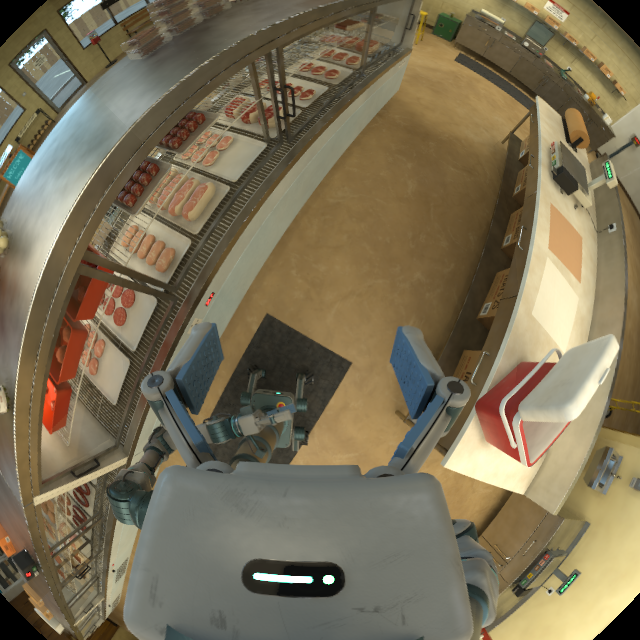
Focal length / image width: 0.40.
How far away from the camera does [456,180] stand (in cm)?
190.6

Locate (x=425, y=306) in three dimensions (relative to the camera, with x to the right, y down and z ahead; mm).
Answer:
(798, -102, 1801)

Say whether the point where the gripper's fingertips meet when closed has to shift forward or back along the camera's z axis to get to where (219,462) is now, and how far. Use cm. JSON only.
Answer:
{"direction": "back", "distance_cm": 7.4}

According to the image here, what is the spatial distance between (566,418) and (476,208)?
7.079 feet

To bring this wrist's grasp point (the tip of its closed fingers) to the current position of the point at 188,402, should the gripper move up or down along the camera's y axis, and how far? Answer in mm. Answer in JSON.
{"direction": "down", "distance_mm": 24}

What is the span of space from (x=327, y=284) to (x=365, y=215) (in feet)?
2.104

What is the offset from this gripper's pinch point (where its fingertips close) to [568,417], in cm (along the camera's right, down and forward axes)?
(61.3, 22.6, 23.5)

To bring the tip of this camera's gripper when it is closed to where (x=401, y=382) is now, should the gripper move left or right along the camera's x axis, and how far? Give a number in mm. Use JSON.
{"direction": "right", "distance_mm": 49}

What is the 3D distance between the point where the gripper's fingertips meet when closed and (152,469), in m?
0.756

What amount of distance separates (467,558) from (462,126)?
3.413 meters

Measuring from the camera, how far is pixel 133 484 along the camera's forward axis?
0.413 metres

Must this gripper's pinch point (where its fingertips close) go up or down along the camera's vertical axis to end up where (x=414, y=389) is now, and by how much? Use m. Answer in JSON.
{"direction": "down", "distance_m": 0.019}

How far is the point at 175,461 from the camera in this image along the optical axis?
1654 mm

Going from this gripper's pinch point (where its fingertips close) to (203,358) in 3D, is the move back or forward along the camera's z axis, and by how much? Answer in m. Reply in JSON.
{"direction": "back", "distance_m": 0.024}

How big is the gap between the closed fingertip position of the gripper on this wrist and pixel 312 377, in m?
1.543

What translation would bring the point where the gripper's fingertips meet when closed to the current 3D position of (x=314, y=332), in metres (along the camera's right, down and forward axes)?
(-0.031, 0.075, 1.630)

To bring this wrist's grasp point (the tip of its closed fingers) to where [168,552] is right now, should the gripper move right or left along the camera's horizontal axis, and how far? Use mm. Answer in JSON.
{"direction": "left", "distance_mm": 23}

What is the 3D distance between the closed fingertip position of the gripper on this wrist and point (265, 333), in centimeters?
166.2

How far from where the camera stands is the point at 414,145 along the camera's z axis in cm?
192.3

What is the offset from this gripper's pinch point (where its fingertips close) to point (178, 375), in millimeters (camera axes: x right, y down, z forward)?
(-51, 11, -44)
